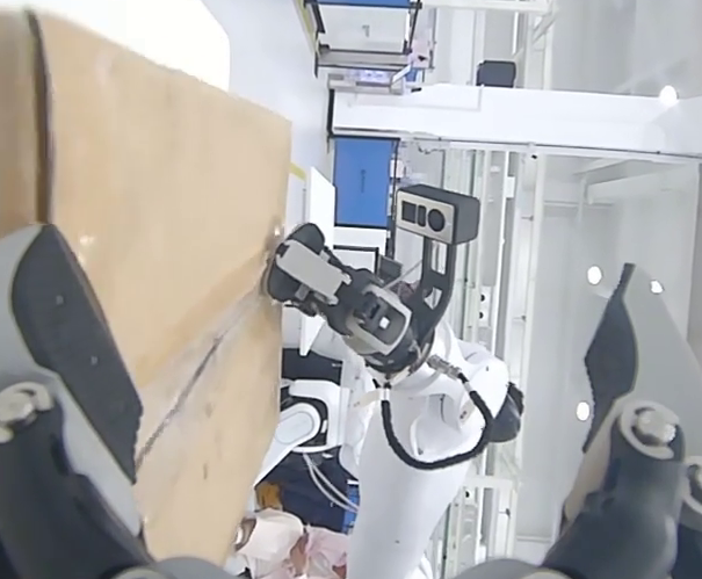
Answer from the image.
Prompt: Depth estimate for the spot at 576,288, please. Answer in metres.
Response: 6.809 m.

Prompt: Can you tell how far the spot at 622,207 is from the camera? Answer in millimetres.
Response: 6347 mm.

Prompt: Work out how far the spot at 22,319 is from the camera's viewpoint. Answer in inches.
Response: 3.3 in.

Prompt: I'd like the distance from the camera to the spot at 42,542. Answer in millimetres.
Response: 67 mm.

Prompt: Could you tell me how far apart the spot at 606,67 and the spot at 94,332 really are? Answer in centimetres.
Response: 700.2 cm.

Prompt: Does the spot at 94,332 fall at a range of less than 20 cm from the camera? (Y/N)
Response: Y.

